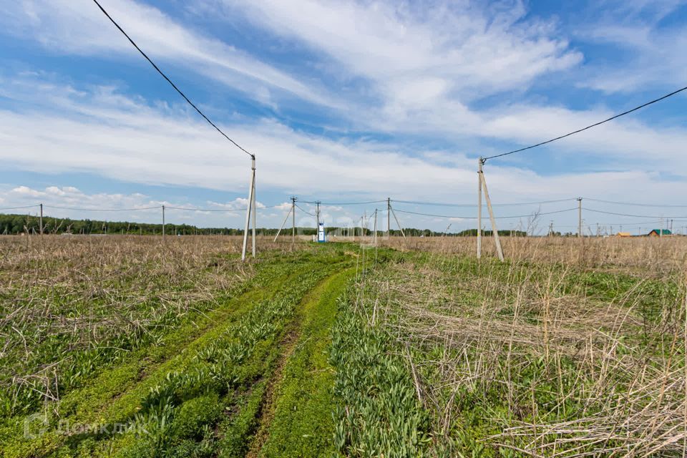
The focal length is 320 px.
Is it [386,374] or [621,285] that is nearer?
[386,374]

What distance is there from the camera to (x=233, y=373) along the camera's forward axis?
4020 mm

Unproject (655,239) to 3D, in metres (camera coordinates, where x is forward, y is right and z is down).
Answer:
(18.23, 18.02, 0.60)

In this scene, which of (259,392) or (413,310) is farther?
(413,310)

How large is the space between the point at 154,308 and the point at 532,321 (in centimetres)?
732

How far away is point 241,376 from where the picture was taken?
403cm

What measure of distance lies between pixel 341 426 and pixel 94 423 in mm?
2425

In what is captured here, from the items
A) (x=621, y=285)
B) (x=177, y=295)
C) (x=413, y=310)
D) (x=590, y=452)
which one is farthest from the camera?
(x=621, y=285)

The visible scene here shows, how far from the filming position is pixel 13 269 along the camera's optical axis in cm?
936

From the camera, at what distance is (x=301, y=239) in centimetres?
3775

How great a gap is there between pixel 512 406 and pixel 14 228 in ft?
179

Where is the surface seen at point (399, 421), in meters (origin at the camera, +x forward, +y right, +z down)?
(2.89, 0.51, 1.76)

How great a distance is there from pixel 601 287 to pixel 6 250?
20.5 metres

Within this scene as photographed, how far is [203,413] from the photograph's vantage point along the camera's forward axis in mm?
3188

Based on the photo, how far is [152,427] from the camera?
2924mm

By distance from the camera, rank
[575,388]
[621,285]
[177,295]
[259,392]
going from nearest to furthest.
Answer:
[575,388] → [259,392] → [177,295] → [621,285]

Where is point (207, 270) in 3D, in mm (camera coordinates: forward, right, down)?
(10562, -4532, 1399)

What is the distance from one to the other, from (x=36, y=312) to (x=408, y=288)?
746 cm

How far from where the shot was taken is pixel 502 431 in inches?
107

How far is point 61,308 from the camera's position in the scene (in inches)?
234

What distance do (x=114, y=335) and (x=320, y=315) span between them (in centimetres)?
355

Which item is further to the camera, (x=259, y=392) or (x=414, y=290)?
(x=414, y=290)

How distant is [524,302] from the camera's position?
248 inches
